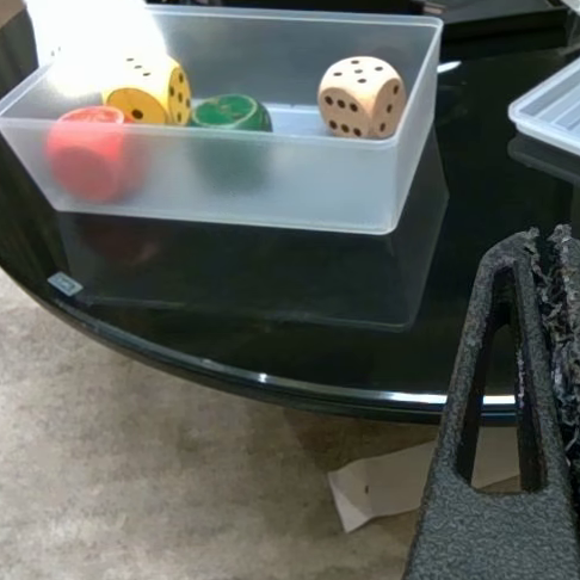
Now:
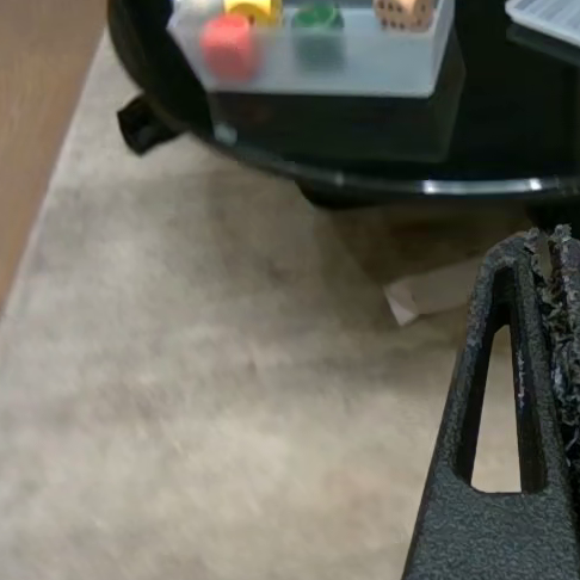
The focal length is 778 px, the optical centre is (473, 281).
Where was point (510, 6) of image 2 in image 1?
[514, 111]
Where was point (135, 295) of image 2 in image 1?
out of view
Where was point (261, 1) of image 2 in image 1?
[155, 89]
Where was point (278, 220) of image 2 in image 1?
hidden
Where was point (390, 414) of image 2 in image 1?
out of view
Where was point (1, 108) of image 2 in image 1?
out of view
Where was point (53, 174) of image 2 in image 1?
out of view
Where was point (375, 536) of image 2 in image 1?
out of view
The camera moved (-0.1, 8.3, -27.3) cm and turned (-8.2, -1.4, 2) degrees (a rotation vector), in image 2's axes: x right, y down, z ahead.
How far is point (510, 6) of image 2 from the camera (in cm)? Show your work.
Match in image 1: (514, 111)
Lens distortion: small
With the camera's turn undone = (514, 111) rotated by (8.2, 1.4, -2) degrees = (527, -12)
Shift in y = -12 - 6 = -18 px
Pixels from centre = -12 - 281 = -293 px
Depth = (focal length · move down - pixels from centre · move ahead) / shift = (778 · 8.3 - (-293) · (-27.3)) / (-18) = (6457.4 - 7998.9) / (-18) = -1541.5 / (-18) = 85.6 cm
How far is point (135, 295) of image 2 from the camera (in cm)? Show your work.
Match in image 1: out of view, so can't triangulate
Depth by eye ≈ 117.1 cm
